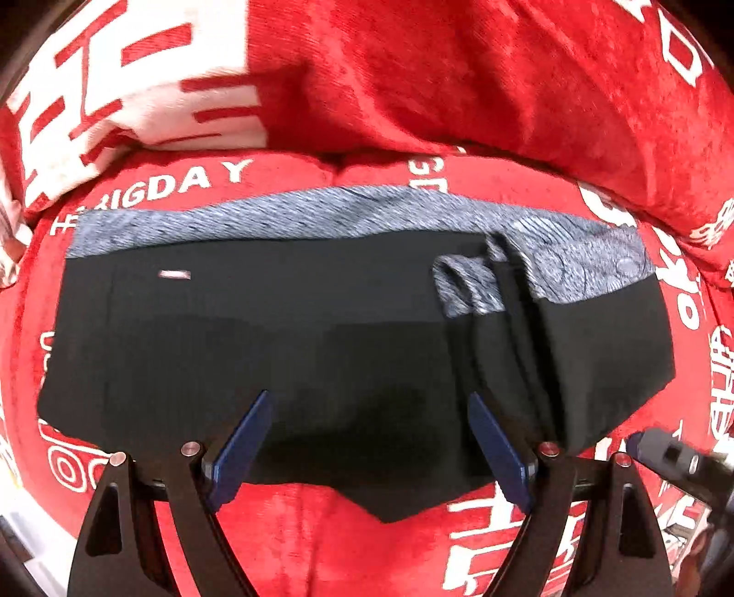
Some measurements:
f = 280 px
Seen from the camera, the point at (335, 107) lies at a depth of seventeen centimetres.
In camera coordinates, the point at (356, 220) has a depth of nineteen centimetres.
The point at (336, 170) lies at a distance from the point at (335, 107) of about eight centimetres.
